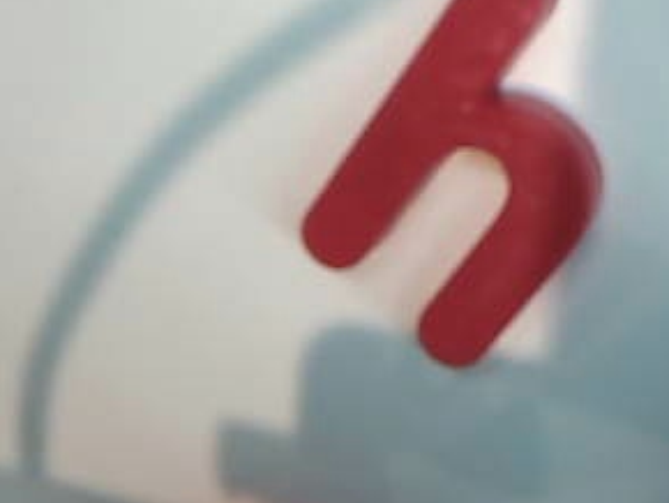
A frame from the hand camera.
Depth estimate for the spot at pixel [169, 451], please.
[A] 114 millimetres [B] 274 millimetres [C] 177 millimetres
Answer: [A]
What's the camera's distance to the spot at pixel [614, 100]?
[A] 389 millimetres [B] 141 millimetres [C] 234 millimetres [D] 85 millimetres
Answer: [D]
Is the spot at pixel [118, 206] in excess of 70 millimetres from the lens?
[A] No [B] Yes
Answer: [B]
Let me know whether the spot at pixel [158, 79] is farther from the camera than 300 millimetres.
[A] No [B] Yes
Answer: [A]
What's the distance to the spot at pixel [557, 328] from the camera position?
[A] 375 millimetres [B] 186 millimetres [C] 92 millimetres
Answer: [C]
Quick one: depth of the spot at pixel [307, 494]?
[A] 314 millimetres [B] 184 millimetres [C] 108 millimetres [D] 63 millimetres
Answer: [C]
Give the 3D distance separating the spot at pixel [614, 100] and the spot at pixel [557, 328].
Answer: 21 millimetres
Roughly how far is the spot at pixel [158, 79] from the spot at pixel [307, 494] in the actual scene?
[A] 98 millimetres [B] 45 millimetres
Answer: [B]
